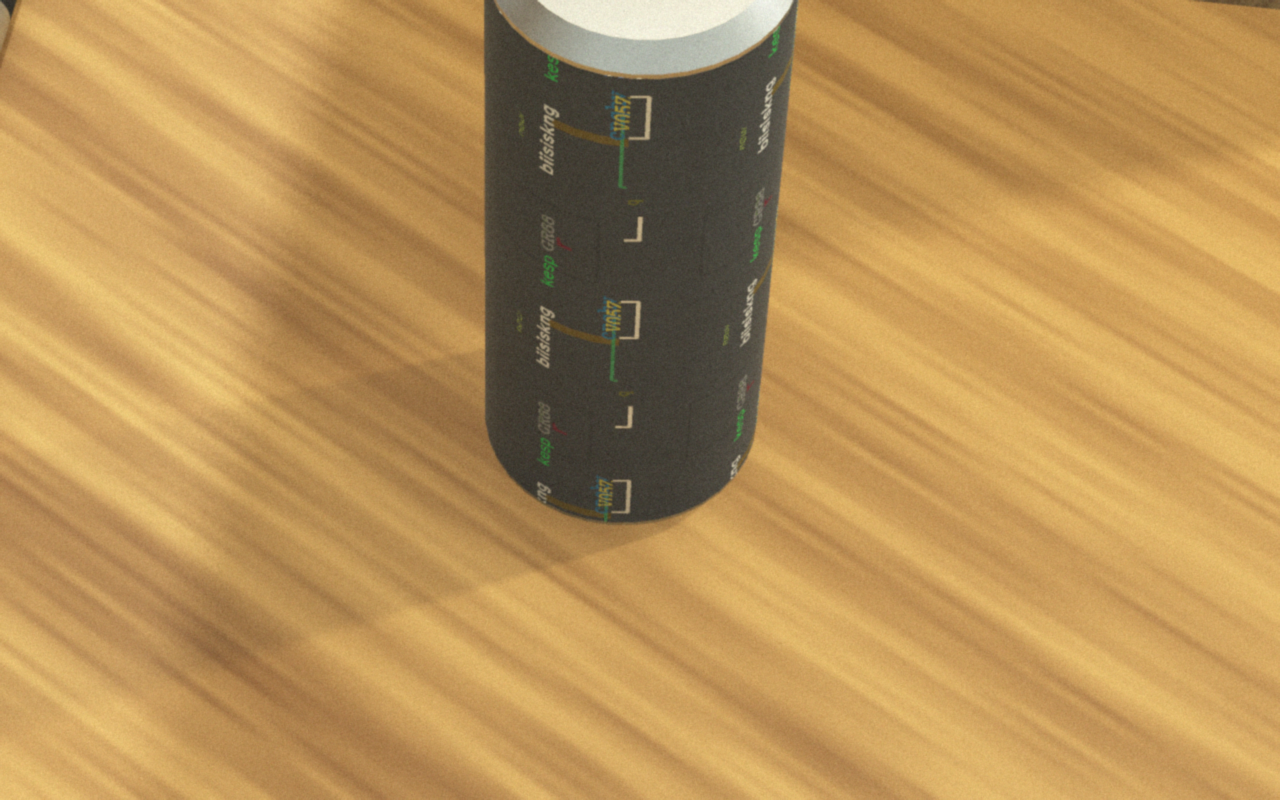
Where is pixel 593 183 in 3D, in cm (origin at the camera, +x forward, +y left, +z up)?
(59.0, 0.8, 3.7)

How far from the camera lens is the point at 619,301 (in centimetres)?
61.3

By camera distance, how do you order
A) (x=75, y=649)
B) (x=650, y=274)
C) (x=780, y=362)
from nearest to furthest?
(x=650, y=274) → (x=75, y=649) → (x=780, y=362)

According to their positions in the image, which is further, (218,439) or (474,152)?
(474,152)

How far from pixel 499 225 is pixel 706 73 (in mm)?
65

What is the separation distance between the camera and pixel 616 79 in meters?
0.57

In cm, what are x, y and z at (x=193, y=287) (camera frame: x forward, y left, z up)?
(70.4, 9.0, 2.3)

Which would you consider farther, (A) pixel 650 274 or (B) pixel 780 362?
(B) pixel 780 362

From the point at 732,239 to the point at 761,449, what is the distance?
8.4 cm

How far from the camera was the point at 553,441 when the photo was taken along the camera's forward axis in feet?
2.14

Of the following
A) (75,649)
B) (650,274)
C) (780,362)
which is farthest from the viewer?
(780,362)

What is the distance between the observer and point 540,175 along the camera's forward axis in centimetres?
59.5

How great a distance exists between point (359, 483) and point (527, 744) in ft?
0.22

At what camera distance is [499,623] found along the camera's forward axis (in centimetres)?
65.7

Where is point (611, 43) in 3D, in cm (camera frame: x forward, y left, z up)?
(56.7, 0.5, 5.8)

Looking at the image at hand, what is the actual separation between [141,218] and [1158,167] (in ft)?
0.69

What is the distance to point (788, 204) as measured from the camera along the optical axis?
0.72 m

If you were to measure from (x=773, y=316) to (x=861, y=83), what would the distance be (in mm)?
67

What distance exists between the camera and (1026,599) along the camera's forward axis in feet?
2.18

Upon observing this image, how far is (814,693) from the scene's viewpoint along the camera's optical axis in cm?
65.0

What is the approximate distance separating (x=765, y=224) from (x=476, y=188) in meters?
0.12

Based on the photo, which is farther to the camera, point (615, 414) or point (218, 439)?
point (218, 439)

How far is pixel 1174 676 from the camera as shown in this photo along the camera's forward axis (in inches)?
25.79
